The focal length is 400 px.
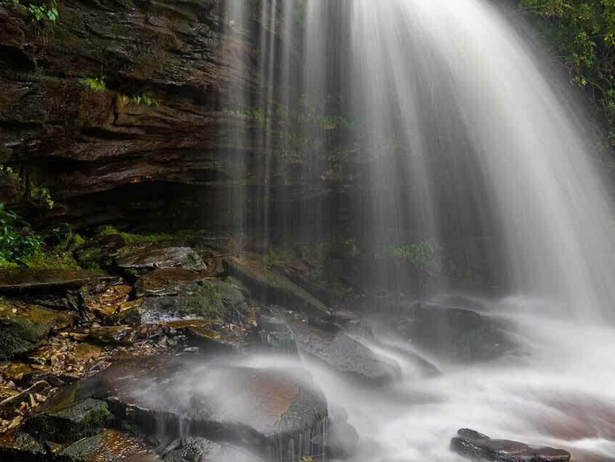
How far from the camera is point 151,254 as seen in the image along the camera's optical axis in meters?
7.13

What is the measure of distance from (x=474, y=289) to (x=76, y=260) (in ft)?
35.9

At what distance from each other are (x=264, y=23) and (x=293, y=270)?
550 cm

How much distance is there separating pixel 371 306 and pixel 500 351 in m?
2.99

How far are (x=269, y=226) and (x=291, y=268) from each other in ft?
4.56

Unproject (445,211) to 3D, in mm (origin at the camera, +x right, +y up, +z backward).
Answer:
(4545, 650, -13058)

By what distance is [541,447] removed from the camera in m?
4.61

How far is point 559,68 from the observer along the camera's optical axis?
11735 mm

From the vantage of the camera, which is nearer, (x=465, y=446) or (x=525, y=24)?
(x=465, y=446)

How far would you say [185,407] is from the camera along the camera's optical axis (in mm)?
3972

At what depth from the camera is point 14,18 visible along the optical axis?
18.3 ft

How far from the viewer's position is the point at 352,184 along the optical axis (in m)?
10.9

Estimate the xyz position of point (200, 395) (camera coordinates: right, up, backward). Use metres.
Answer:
(-1.11, -1.71, -4.16)

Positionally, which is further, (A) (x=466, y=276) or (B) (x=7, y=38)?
(A) (x=466, y=276)

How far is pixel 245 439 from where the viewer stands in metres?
3.82

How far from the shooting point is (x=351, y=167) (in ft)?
35.0

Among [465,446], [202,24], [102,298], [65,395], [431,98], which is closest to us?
[65,395]

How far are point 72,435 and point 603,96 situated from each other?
15.1 meters

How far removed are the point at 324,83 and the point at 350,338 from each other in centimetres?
659

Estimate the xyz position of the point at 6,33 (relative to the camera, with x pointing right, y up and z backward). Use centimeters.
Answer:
(-417, 273, -552)

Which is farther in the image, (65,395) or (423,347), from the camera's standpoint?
(423,347)

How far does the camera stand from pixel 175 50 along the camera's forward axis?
7.33 m

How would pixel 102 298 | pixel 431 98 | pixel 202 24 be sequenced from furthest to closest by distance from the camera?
pixel 431 98
pixel 202 24
pixel 102 298
